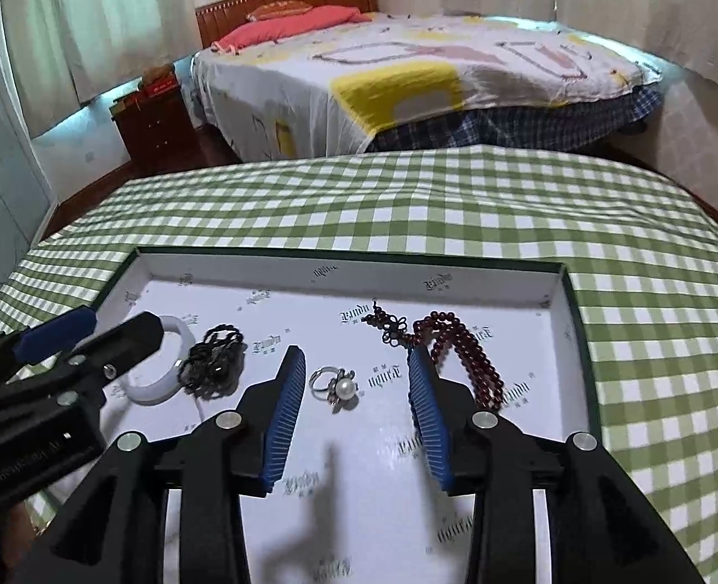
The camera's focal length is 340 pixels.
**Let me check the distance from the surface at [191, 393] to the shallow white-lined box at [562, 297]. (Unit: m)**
I'd say 0.230 m.

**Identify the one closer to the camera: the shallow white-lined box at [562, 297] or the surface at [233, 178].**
the shallow white-lined box at [562, 297]

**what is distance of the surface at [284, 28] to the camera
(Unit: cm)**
Looks like 145.3 cm.

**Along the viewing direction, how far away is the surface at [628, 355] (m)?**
0.163 m from the camera.

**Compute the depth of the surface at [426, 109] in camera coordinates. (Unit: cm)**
It's about 45.6 cm away.

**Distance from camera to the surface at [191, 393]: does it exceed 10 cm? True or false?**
True.

